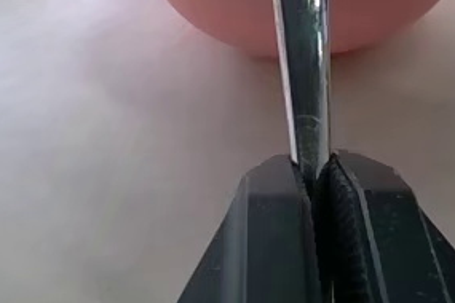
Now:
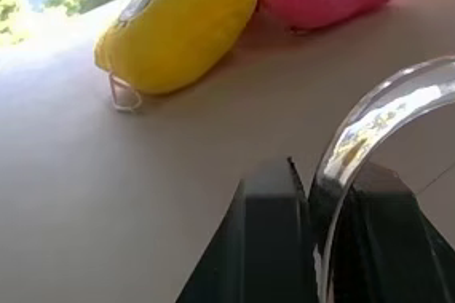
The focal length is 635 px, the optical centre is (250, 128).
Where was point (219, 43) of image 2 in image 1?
out of view
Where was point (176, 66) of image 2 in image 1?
out of view
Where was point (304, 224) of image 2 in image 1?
on the gripper
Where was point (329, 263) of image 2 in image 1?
on the gripper
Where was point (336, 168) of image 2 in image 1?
moved
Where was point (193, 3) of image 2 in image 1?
out of view
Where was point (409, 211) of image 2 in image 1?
on the gripper
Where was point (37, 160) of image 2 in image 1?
out of view
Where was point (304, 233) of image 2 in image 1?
on the gripper
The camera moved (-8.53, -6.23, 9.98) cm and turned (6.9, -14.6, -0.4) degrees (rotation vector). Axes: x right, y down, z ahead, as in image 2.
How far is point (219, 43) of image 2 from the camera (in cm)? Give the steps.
Match in image 1: out of view, so can't triangulate
Depth by eye ≈ 37.5 cm
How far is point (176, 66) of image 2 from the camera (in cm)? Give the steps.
Match in image 1: out of view, so can't triangulate
Depth by eye ≈ 36.5 cm
